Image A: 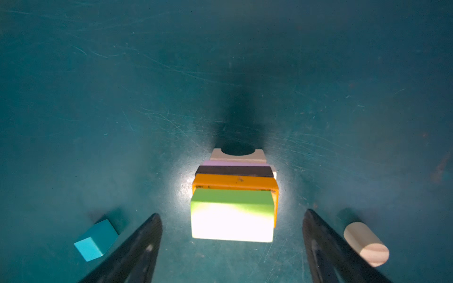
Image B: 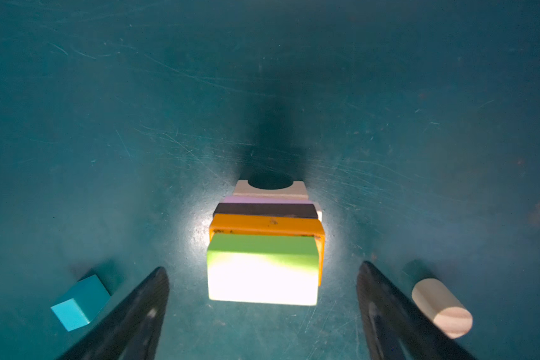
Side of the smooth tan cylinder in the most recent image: right.
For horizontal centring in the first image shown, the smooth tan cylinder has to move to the left.
